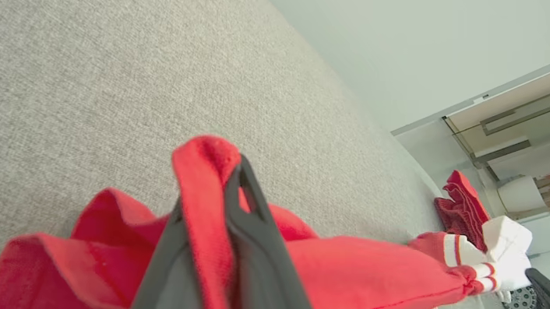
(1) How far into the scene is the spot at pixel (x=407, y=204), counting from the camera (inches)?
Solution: Around 19.3 in.
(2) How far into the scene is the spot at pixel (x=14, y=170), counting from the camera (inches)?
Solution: Around 5.1 in.
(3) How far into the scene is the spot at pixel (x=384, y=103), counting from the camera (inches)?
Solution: Around 37.2 in.
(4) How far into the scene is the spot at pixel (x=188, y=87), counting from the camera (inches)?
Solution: Around 8.7 in.
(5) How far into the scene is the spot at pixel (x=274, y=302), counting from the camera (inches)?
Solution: Around 2.7 in.
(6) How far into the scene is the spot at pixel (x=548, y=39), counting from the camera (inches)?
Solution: Around 31.9 in.
